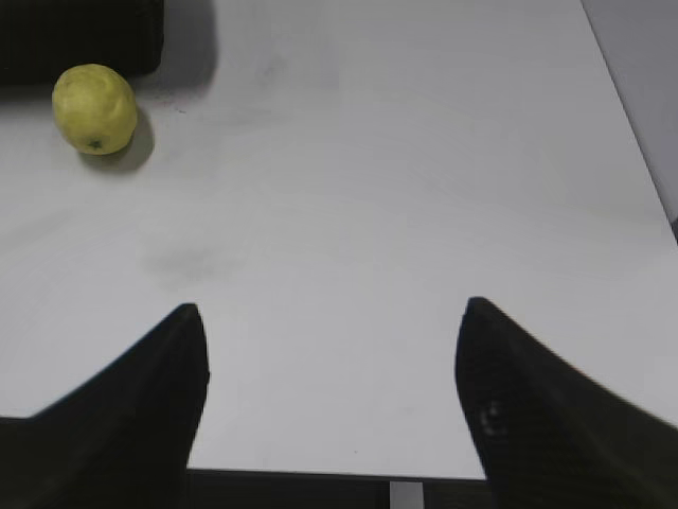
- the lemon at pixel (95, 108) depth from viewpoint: 40.6 cm.
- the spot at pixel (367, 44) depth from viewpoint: 58.4 cm.
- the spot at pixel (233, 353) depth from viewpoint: 37.3 cm.
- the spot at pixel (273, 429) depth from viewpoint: 33.5 cm.
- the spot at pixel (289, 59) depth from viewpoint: 56.2 cm.
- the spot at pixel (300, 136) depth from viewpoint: 49.4 cm.
